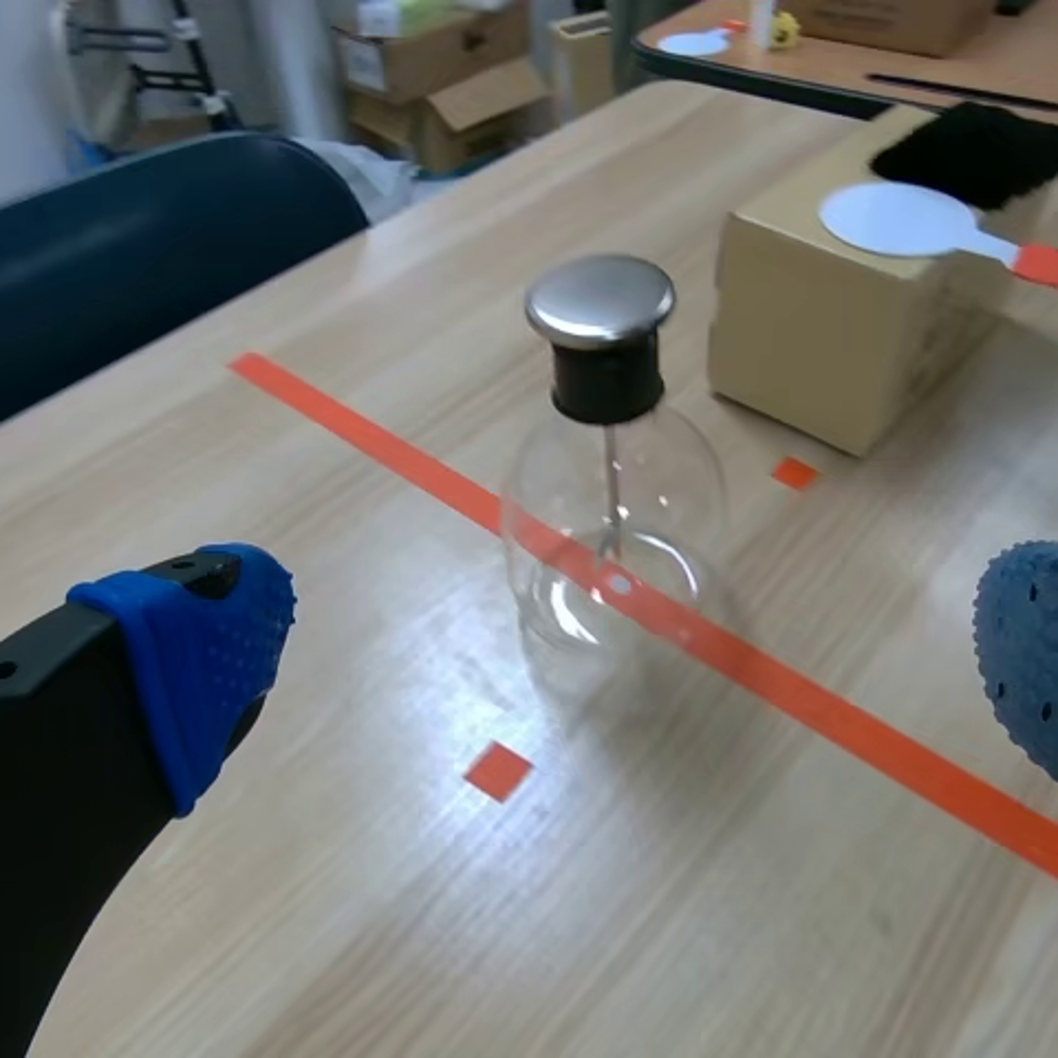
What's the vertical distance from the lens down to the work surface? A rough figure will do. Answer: approximately 0.31 metres
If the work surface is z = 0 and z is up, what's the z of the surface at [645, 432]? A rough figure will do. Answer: approximately 0.10 metres
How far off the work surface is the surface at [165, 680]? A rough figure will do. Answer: approximately 0.23 metres
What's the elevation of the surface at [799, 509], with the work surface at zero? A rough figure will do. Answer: approximately 0.00 metres
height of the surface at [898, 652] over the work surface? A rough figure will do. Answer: approximately 0.00 metres
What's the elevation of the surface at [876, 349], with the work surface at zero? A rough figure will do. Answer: approximately 0.07 metres
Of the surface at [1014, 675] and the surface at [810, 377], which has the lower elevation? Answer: the surface at [810, 377]
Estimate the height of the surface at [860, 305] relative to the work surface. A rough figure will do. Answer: approximately 0.08 metres
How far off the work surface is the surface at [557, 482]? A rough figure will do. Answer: approximately 0.09 metres
